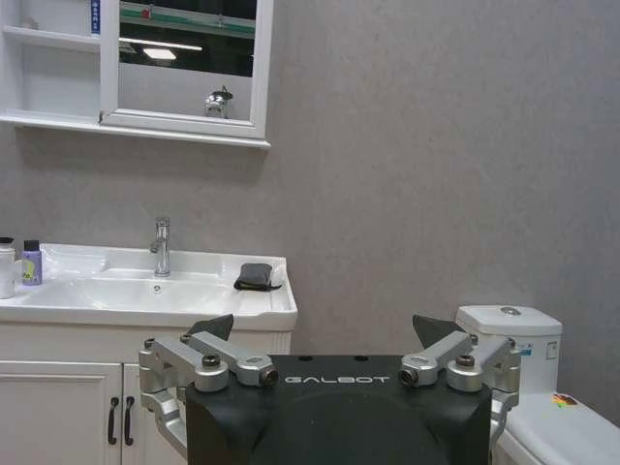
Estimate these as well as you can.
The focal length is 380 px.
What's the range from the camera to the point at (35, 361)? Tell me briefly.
The point at (35, 361) sits about 0.86 m away.
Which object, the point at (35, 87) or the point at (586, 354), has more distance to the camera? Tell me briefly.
The point at (586, 354) is deeper.
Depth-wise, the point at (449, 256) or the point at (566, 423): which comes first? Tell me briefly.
The point at (566, 423).
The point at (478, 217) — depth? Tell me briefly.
1.46 m, roughly.
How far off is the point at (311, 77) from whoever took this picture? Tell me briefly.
Its depth is about 1.29 m.
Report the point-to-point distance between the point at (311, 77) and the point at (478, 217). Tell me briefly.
0.82 m or so.
